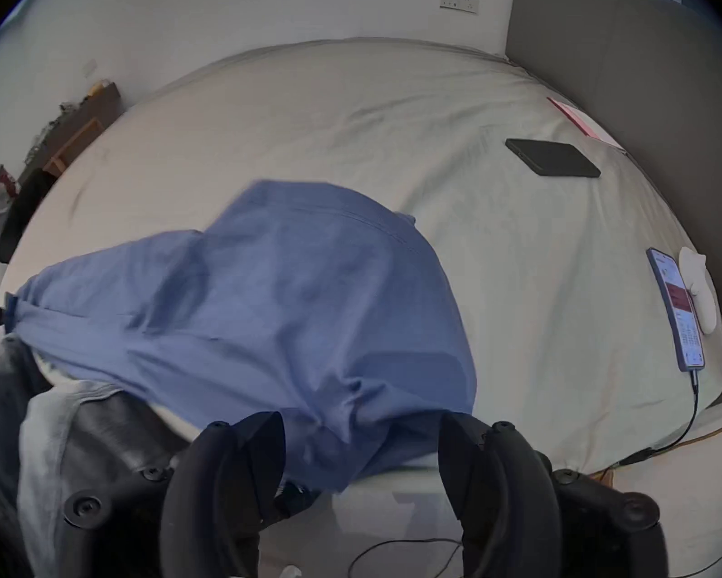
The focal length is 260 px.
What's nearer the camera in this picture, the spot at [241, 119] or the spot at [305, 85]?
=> The spot at [241, 119].
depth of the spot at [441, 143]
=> 266 millimetres.
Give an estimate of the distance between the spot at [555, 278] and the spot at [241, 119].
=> 471 millimetres.
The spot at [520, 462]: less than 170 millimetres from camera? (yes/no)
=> Yes.
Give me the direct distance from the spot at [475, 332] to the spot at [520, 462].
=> 97 millimetres.
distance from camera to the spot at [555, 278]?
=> 175 millimetres.
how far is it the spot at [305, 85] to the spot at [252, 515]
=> 597 millimetres.
